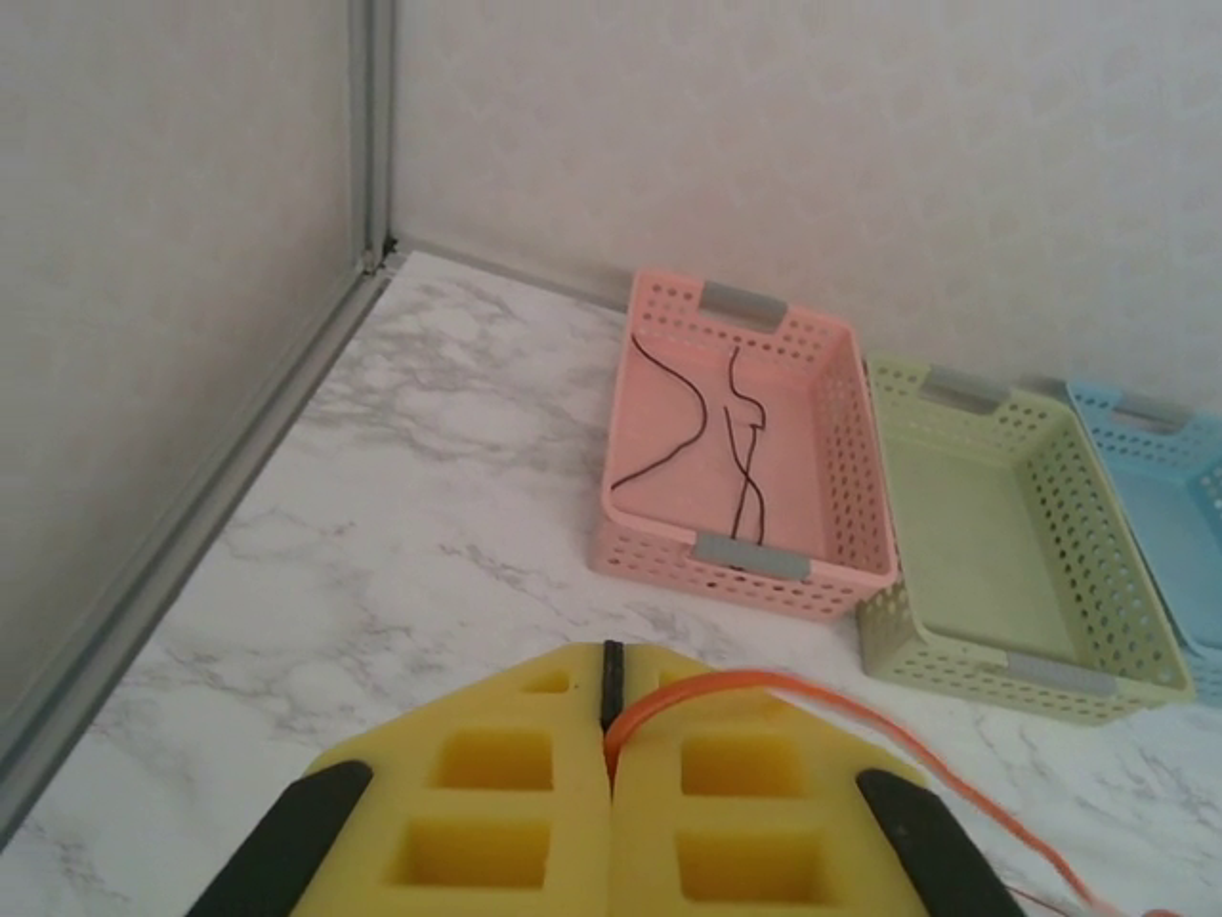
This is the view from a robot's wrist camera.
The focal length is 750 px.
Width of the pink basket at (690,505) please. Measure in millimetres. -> ~224 mm
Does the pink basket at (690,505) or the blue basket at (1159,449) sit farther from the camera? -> the blue basket
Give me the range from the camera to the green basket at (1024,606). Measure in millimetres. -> ~619 mm
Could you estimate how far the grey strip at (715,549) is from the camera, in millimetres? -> ~486 mm
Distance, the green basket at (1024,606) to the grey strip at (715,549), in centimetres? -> ~31.7 cm
